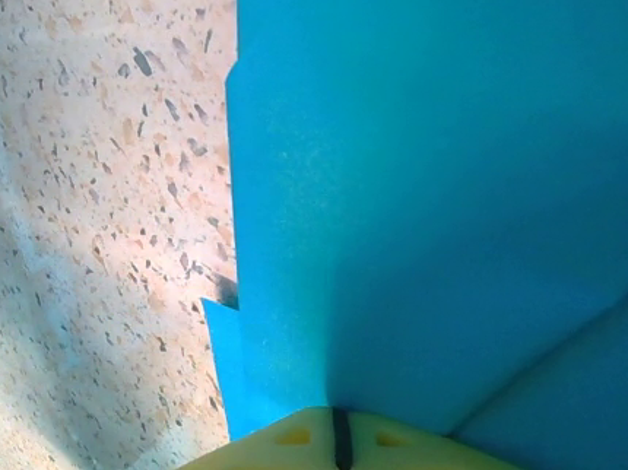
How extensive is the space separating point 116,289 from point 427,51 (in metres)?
0.096

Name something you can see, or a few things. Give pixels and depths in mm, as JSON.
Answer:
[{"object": "paper plane", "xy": [485, 117], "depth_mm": 59}]

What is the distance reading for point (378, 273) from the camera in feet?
0.248

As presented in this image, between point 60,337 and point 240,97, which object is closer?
point 240,97

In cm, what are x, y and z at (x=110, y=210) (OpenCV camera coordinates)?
(-4.2, -0.5, 11.9)

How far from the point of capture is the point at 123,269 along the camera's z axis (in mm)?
125

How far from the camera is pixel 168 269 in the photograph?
4.43 inches

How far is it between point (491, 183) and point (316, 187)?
0.084 feet

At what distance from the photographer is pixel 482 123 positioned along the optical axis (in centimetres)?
5.9

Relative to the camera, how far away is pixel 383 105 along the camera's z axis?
0.066 m

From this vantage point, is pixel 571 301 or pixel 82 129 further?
pixel 82 129

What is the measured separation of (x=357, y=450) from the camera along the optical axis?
0.074 metres

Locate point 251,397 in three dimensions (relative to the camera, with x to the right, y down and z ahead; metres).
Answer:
(-0.011, 0.030, 0.107)

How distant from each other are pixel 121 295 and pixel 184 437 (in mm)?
36

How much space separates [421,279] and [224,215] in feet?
0.124

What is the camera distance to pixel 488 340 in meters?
0.068

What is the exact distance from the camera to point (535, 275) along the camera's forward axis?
61 millimetres
